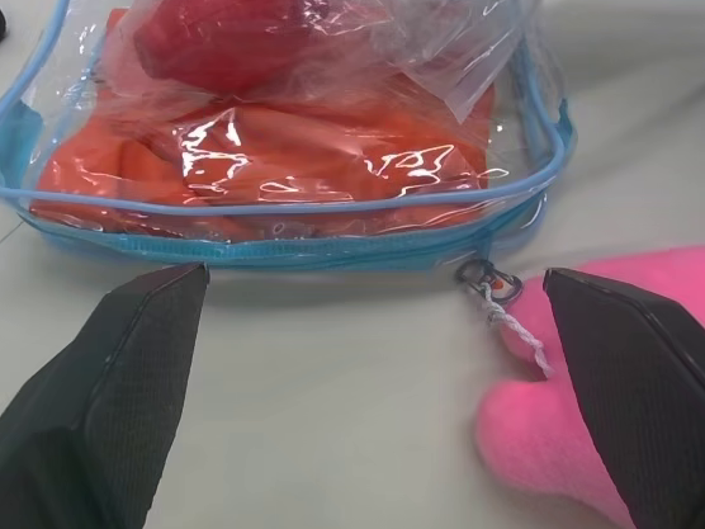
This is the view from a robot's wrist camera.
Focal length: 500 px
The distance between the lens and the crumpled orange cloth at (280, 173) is 20.0 centimeters.
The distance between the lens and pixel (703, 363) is 6.4 centimeters.
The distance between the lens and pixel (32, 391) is 6.0 centimeters.
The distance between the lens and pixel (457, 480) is 15.5 centimeters.
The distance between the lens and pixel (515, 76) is 23.0 centimeters.
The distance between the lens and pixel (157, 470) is 7.4 centimeters.
